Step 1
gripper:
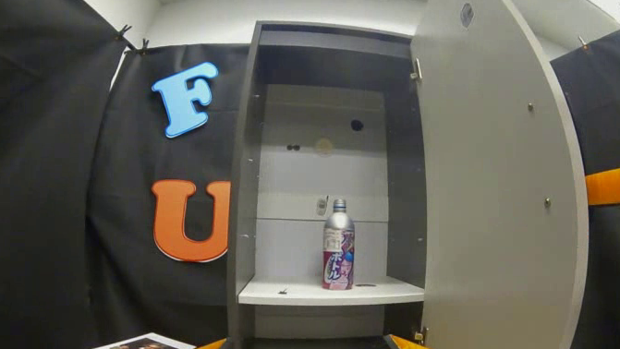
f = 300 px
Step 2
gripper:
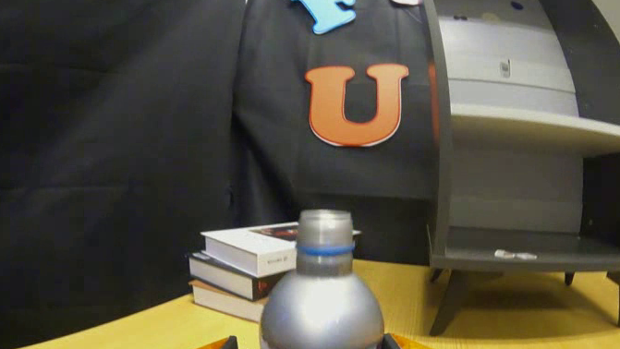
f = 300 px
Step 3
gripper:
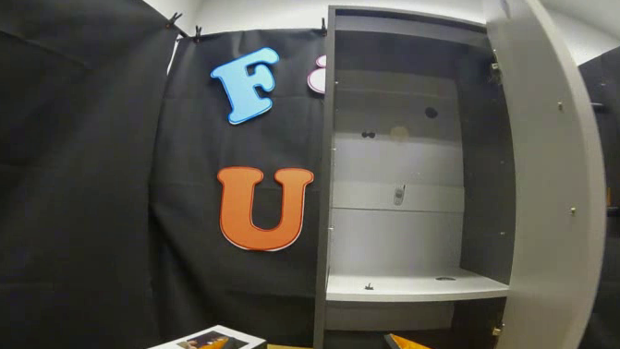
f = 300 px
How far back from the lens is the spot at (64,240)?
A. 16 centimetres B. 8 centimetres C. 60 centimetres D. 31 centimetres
C. 60 centimetres
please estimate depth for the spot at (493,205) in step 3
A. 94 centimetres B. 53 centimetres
B. 53 centimetres
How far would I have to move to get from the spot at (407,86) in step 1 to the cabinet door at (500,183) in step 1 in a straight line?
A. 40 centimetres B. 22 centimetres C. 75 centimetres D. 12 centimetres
A. 40 centimetres
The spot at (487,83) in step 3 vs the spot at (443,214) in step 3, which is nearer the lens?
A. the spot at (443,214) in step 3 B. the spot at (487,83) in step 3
B. the spot at (487,83) in step 3
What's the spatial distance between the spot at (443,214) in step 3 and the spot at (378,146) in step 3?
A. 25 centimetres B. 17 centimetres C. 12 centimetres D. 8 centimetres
A. 25 centimetres
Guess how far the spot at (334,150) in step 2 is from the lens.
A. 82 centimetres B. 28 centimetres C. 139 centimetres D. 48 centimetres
A. 82 centimetres
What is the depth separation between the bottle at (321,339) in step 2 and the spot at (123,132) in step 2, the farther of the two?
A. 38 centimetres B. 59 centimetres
B. 59 centimetres
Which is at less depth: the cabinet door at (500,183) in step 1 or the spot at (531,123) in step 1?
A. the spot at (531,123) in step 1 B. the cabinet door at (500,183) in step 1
A. the spot at (531,123) in step 1
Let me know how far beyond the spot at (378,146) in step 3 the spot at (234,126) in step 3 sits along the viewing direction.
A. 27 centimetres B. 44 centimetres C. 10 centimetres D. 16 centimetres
A. 27 centimetres
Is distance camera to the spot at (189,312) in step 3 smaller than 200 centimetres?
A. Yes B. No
A. Yes
